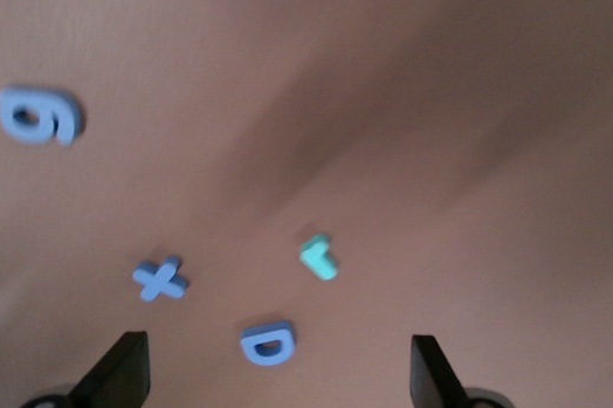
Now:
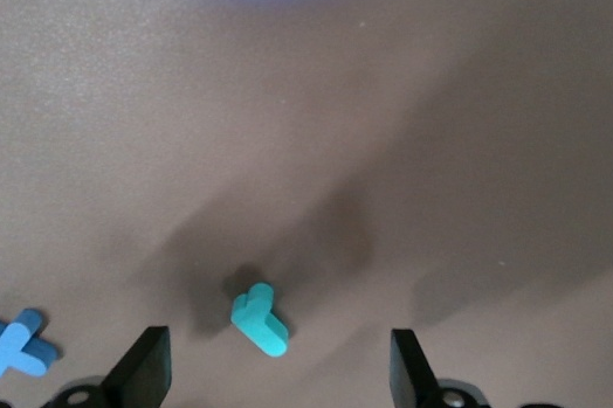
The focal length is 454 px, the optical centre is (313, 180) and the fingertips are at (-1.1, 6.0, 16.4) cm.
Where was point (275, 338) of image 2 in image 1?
[327, 267]
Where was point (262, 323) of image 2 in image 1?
[319, 259]
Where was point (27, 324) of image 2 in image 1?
[173, 264]
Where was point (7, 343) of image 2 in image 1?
[161, 276]
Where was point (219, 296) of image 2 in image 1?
[291, 243]
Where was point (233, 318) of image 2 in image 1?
[300, 257]
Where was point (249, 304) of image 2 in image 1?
[312, 247]
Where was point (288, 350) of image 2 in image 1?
[337, 274]
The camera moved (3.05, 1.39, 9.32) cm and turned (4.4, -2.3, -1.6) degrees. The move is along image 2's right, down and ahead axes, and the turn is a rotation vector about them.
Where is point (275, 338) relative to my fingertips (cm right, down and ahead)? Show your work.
In image 1: (327, 267)
Lens distortion: small
Without the rotation = (327, 267) rotated by (-4.4, 2.3, 1.6) degrees = (343, 305)
Disparity in x = 343 − 275 = 68 px
Pixels from centre = 343 − 313 = 30 px
Depth = (focal length × move right − pixels from centre × move ahead) ÷ disparity = (454 × 3.05 − 30 × 9.32) ÷ 68 = (1384.7 − 279.6) ÷ 68 = 1105.1 ÷ 68 = 16.3 cm
Right of the camera = (x − centre x) × depth ÷ focal length = (275 − 313) × 16.3 ÷ 454 = -1.4 cm
Down from the camera = (y − centre y) × depth ÷ focal length = (338 − 180) × 16.3 ÷ 454 = 5.7 cm
Offset = (right, down, depth) − fingertips = (-1.4, 5.7, 16.3) − (-1.1, 6.0, 16.4) = (-0.3, -0.3, -0.1) cm
Would closing now pinch that exact spot? yes
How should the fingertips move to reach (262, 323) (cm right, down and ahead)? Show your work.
In image 1: (319, 259)
Lens distortion: small
Without the rotation = (319, 259) rotated by (-4.4, 2.3, 1.6) degrees = (335, 296)
Disparity in x = 335 − 262 = 73 px
Pixels from centre = 335 − 313 = 22 px
Depth = (focal length × move right − pixels from centre × move ahead) ÷ disparity = (454 × 3.05 − 22 × 9.32) ÷ 73 = (1384.7 − 205.04) ÷ 73 = 1179.66 ÷ 73 = 16.2 cm
Right of the camera = (x − centre x) × depth ÷ focal length = (262 − 313) × 16.2 ÷ 454 = -1.8 cm
Down from the camera = (y − centre y) × depth ÷ focal length = (323 − 180) × 16.2 ÷ 454 = 5.1 cm
Offset = (right, down, depth) − fingertips = (-1.8, 5.1, 16.2) − (-1.1, 6.0, 16.4) = (-0.7, -0.9, -0.2) cm
Would closing now pinch that exact spot? yes
